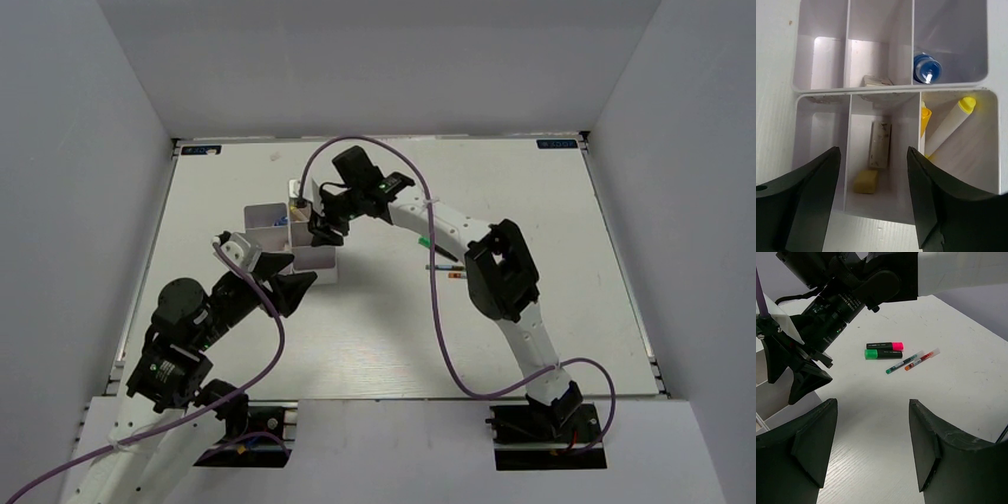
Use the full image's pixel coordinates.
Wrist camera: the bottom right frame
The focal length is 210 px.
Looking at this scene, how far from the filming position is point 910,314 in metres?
0.726

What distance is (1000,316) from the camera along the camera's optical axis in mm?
737

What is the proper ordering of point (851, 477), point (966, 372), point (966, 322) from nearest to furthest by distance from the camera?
point (851, 477) → point (966, 372) → point (966, 322)

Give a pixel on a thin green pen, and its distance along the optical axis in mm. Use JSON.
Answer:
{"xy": [903, 363], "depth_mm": 567}

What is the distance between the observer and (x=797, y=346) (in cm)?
25.5

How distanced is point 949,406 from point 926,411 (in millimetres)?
422

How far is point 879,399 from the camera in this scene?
0.489 meters

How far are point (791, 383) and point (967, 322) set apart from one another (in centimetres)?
64.5

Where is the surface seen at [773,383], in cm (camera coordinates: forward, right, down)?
(34.0, -18.1, 0.8)

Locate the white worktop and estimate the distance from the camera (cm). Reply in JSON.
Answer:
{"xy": [968, 388], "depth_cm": 55.3}

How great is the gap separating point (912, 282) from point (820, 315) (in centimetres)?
12.3

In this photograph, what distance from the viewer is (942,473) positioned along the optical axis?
70 mm

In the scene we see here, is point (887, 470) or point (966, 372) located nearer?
point (887, 470)

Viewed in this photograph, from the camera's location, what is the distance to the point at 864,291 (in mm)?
247

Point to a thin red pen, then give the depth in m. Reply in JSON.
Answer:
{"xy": [921, 359], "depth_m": 0.592}

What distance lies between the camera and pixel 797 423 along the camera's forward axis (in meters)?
0.095

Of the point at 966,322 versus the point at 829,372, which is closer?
the point at 829,372

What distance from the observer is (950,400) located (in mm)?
520

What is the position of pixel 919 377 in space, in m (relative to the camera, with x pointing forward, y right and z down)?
(0.551, 0.098, -0.002)

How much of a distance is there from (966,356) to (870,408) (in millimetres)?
357
